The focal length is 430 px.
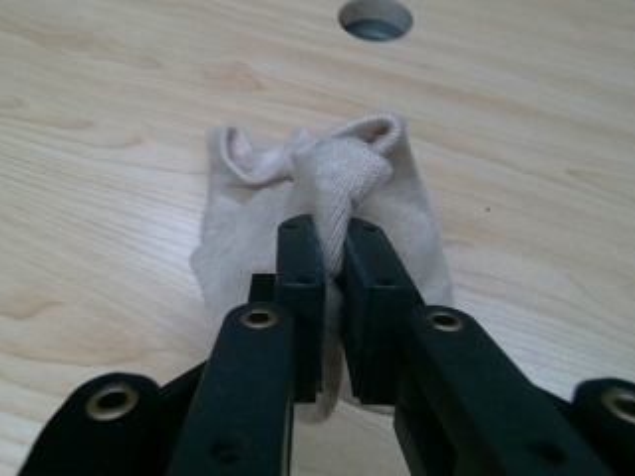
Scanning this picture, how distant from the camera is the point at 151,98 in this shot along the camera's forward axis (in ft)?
0.81

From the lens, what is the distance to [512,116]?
0.811 feet

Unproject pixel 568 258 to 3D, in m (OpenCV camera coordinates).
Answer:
(0.114, 0.010, 0.203)

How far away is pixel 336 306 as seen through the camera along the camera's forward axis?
0.10 m

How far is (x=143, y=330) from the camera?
0.584 ft

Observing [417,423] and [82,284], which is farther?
[82,284]

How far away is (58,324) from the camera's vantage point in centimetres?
17.8

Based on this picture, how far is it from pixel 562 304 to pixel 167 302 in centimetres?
17.1

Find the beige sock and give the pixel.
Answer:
(249, 229)

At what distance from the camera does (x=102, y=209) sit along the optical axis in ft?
0.68

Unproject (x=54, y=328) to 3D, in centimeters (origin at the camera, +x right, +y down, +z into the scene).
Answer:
(-11.3, 3.9, 17.6)

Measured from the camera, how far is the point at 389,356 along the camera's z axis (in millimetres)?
80

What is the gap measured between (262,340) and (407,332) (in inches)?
0.98

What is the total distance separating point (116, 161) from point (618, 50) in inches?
12.12

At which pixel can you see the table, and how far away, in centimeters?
[20, 199], 20.8 centimeters

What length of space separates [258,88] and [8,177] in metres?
0.14

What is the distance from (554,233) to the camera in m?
0.21

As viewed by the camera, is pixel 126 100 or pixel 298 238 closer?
pixel 298 238

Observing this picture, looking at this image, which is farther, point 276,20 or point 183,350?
point 276,20
